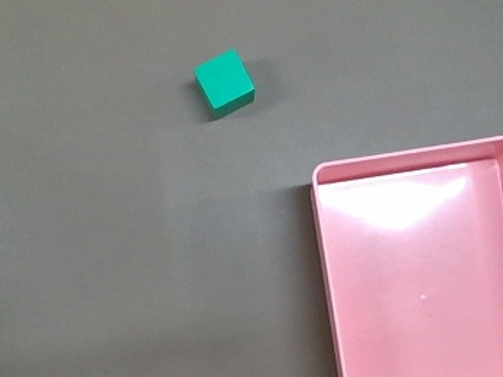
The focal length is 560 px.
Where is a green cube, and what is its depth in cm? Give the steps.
Position in the image: (226, 83)
Edges: (213, 58), (237, 107)
Size in pixels = sqrt((237 - 213)^2 + (107 - 58)^2) = 55 px
Actual size: about 5.6 cm
Distance from the camera = focal length * actual size / size in pixels = 560 * 5.6 / 55 = 57.0 cm
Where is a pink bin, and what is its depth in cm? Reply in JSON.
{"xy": [444, 244], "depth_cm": 64.7}
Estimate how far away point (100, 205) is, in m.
0.638
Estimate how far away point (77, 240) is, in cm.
63.9
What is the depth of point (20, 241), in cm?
63.8
